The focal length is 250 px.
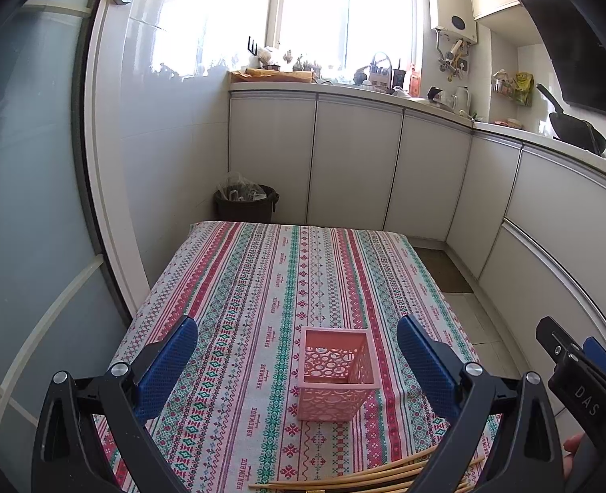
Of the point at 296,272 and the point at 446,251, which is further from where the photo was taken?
the point at 446,251

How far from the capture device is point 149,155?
503 mm

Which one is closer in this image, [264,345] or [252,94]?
[264,345]

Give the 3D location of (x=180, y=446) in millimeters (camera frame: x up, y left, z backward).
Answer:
(-228, 139, -184)

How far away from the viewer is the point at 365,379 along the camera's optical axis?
0.224m

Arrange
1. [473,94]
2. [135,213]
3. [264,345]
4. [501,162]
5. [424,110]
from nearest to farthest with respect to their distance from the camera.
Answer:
[264,345] → [135,213] → [501,162] → [424,110] → [473,94]

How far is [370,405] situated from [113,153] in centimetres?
49.6

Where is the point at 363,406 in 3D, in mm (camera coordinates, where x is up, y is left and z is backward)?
(-205, -78, -262)

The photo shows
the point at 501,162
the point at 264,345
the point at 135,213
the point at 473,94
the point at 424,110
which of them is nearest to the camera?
the point at 264,345

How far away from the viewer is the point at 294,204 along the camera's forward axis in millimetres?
1199

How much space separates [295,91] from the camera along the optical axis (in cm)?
93.1

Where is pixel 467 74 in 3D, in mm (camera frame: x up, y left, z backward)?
(1228, -1177, -1127)

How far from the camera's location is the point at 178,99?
56.2cm

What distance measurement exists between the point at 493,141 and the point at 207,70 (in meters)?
1.217

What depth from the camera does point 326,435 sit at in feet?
0.745

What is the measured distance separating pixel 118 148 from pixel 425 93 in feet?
5.763

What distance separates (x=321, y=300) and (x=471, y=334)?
736 millimetres

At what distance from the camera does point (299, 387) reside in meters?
0.193

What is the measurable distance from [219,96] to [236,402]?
3.437 ft

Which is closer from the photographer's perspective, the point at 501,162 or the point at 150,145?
the point at 150,145

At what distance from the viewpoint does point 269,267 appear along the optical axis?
51.4 centimetres

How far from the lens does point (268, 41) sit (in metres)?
1.277

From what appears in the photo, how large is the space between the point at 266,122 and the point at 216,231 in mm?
654
